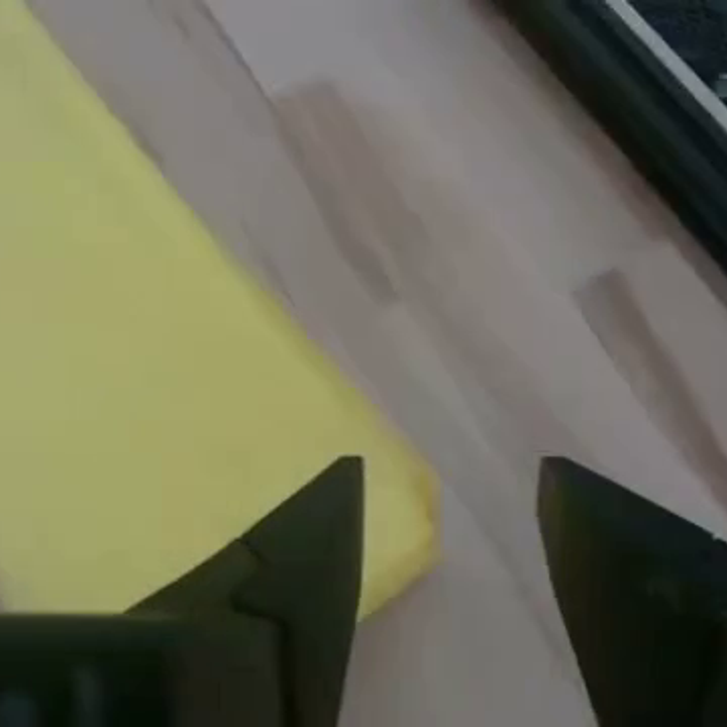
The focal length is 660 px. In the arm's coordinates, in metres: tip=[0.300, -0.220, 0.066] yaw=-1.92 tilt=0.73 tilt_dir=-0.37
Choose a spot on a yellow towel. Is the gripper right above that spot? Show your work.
Yellow towel: pixel (116, 404)
Going straight down, the gripper lands at: (422, 535)
Error right in the picture ≈ -0.090 m
Error up in the picture ≈ 0.037 m
Picture right, in the arm's axes = (cos(yaw), sin(yaw)) = (cos(-1.92), sin(-1.92)) = (-0.342, -0.940)
Picture up, in the arm's axes = (-sin(yaw), cos(yaw)) = (0.940, -0.342)
Move = error right × picture right + error up × picture up = -0.090 × (-0.342, -0.940) + 0.037 × (0.940, -0.342) = (0.066, 0.072) m
Target = tip + move = (0.300, -0.220) + (0.066, 0.072) = (0.366, -0.148) m
Length of the move = √(0.066² + 0.072²) = 0.098 m
Lined up (within 0.02 m)? 0.098 ≥ 0.02, so no
